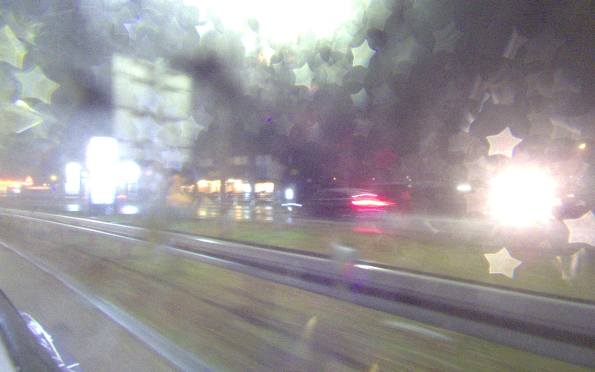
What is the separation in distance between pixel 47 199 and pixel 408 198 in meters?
41.1

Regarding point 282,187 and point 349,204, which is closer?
point 349,204

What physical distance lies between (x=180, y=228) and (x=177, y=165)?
35.2m

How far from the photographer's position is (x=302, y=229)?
30.4ft

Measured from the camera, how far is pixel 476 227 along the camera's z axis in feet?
36.3

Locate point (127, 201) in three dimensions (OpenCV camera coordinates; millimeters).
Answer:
(-14089, 1373, 26319)

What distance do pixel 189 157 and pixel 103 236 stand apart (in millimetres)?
3599

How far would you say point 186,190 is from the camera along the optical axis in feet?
100

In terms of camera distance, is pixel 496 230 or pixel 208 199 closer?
pixel 496 230

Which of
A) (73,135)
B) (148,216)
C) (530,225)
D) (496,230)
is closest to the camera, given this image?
(496,230)

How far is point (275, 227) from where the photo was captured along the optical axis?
970cm

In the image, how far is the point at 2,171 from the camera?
3754 cm

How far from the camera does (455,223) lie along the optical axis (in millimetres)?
11748

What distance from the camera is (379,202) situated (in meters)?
12.5

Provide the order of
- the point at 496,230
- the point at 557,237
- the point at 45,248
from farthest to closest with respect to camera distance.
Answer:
the point at 496,230 → the point at 557,237 → the point at 45,248

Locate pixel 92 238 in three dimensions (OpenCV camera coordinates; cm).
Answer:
(-566, 148, 874)

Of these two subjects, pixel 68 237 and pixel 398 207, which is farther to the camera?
pixel 398 207

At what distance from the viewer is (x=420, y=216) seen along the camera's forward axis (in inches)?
571

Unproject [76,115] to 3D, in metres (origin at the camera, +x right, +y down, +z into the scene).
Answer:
(-24.30, -7.56, 34.77)

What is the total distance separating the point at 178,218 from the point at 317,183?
104ft

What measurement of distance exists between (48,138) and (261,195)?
24.1 metres

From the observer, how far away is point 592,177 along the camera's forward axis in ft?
179

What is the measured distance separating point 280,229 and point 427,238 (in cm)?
413
